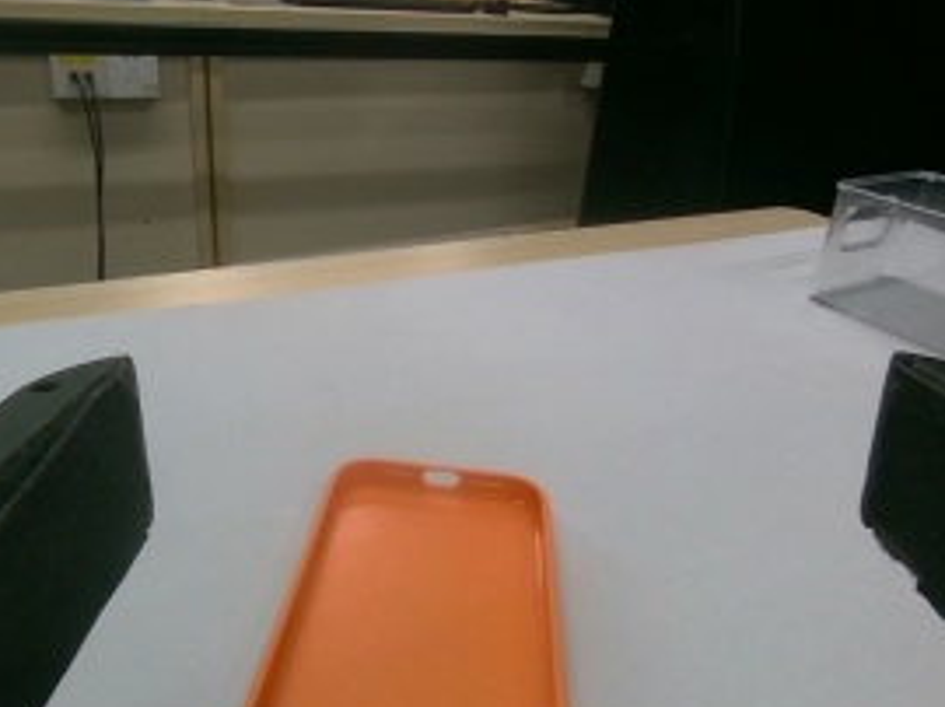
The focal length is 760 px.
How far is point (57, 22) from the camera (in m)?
1.040
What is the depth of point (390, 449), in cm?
29.6
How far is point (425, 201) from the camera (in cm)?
175.0
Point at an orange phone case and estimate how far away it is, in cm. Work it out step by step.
Location: (414, 652)
Edge pixels: (285, 609), (554, 609)
Apparent size = 554 - 285 = 269 px
Actual size ≈ 7.9 cm
Distance = focal length · actual size / apparent size = 760 · 7.9 / 269 = 22.3 cm
